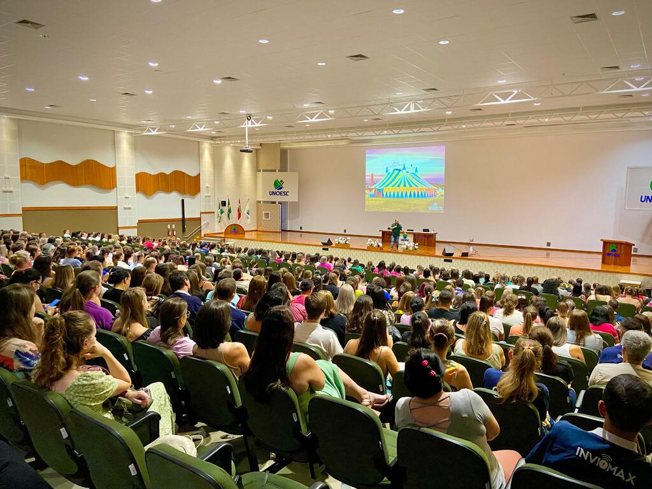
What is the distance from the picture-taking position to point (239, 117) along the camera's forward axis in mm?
16047

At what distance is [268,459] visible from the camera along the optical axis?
3.02 meters

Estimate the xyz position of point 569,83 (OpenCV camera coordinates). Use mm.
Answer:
(5511, -3652, 10430)

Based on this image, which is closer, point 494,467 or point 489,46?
point 494,467

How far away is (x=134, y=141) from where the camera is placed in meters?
18.9

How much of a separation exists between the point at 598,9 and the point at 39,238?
12.6 m

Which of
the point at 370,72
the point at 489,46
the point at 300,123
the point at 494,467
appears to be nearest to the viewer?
the point at 494,467

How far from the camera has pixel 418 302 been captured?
5.18 m

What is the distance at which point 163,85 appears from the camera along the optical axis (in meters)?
11.2

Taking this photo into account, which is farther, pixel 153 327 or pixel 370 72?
pixel 370 72

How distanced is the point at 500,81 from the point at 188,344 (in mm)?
9986

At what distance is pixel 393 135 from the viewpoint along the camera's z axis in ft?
65.3

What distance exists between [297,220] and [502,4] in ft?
61.3

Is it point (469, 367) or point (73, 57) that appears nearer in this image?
point (469, 367)

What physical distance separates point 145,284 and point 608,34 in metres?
7.71

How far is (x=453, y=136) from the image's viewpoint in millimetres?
18531

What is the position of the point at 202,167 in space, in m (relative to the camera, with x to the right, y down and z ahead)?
(-5.84, -3.65, 21.75)

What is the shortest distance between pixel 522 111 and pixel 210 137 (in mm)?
13761

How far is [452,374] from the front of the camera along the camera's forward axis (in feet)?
9.53

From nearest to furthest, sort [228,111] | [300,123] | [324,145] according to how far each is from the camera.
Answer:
[228,111] < [300,123] < [324,145]

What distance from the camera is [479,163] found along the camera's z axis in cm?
1866

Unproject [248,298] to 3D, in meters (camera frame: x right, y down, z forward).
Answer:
(-0.87, 0.60, 5.12)

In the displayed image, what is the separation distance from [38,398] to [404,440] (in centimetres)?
176
